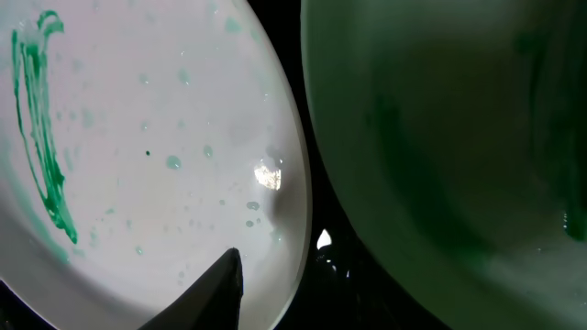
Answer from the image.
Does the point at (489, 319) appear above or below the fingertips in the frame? In the frame, the point at (489, 319) is below the fingertips.
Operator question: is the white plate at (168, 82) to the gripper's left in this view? yes
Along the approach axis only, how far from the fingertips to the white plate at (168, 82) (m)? I'd say 0.030 m.
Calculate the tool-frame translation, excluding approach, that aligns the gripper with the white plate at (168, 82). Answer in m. The gripper should go 0.041 m to the left and 0.054 m up.
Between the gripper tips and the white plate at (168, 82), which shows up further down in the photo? In the photo, the gripper tips appear further down.
